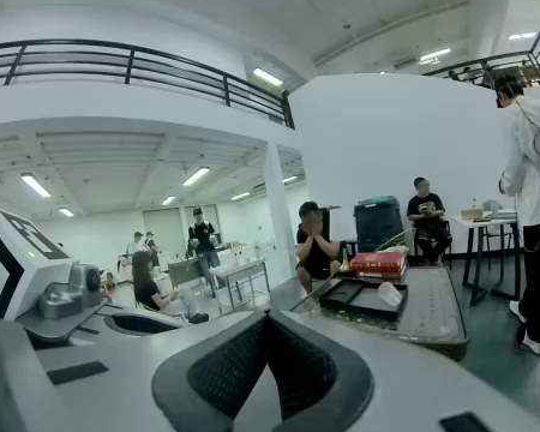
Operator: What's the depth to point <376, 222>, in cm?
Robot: 211.3
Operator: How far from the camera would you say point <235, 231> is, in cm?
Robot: 578.1
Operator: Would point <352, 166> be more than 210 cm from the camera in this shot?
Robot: Yes
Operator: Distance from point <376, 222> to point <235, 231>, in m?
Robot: 4.427
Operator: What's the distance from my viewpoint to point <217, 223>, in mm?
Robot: 5691
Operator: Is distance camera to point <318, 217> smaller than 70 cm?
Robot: No
